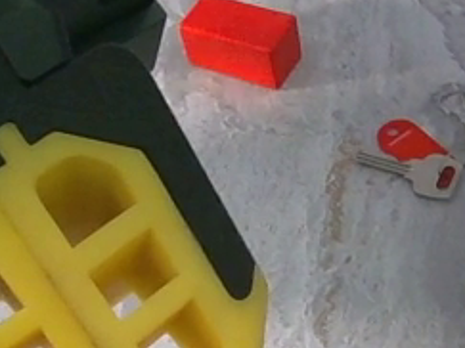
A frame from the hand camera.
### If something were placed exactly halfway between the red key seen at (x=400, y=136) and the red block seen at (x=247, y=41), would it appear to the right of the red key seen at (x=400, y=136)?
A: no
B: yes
A

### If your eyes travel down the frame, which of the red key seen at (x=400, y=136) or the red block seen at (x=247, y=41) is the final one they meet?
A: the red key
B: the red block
A

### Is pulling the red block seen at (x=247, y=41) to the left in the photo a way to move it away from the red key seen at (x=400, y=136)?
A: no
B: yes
B

